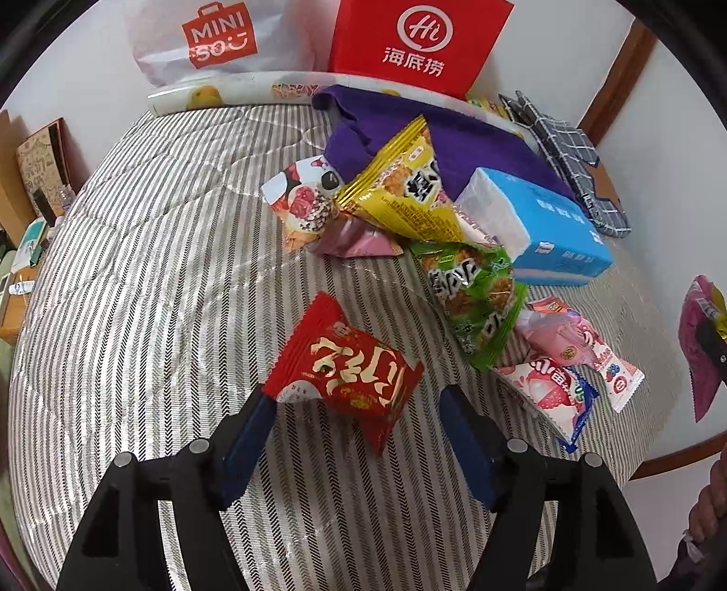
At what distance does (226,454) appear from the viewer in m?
0.064

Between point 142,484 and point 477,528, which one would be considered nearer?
point 142,484

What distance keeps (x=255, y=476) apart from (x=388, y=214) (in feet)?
0.490

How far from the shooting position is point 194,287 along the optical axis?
15.2cm

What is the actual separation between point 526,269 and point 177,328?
0.241 meters

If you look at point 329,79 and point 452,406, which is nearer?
point 452,406

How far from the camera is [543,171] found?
1.150ft

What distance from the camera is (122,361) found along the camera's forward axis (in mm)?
114

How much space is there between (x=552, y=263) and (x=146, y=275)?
0.297m

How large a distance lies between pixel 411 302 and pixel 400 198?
0.067 meters

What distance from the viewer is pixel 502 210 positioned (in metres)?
0.187

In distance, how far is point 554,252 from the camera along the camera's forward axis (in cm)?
17.9

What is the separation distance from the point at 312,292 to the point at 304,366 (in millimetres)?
66

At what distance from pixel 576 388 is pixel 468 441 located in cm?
12.1

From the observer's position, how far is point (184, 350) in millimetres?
130

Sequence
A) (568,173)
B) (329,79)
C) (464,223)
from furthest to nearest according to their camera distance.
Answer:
(568,173) > (329,79) > (464,223)

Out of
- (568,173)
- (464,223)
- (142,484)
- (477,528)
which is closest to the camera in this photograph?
(142,484)

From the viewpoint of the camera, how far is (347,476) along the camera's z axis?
0.117 m

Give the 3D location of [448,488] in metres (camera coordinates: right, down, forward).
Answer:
(0.046, 0.102, 0.122)

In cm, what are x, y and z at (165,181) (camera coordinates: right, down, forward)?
(-17.5, -10.5, 19.6)

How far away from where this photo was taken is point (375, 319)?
0.168 metres

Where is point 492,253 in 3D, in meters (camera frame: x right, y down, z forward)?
(0.072, -0.024, 0.148)
